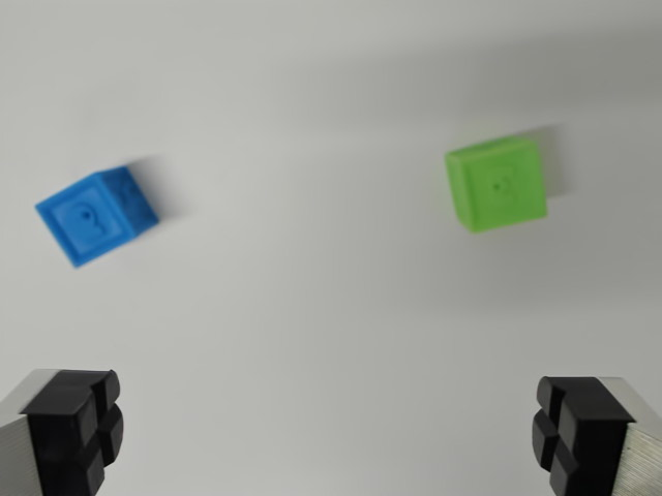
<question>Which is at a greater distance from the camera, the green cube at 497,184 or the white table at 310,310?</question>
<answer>The white table.</answer>
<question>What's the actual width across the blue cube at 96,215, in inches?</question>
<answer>Approximately 2.9 in.</answer>
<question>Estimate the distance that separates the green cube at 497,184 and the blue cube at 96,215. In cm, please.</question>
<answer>Approximately 28.8 cm.</answer>
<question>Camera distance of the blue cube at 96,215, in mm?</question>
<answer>Approximately 383 mm.</answer>
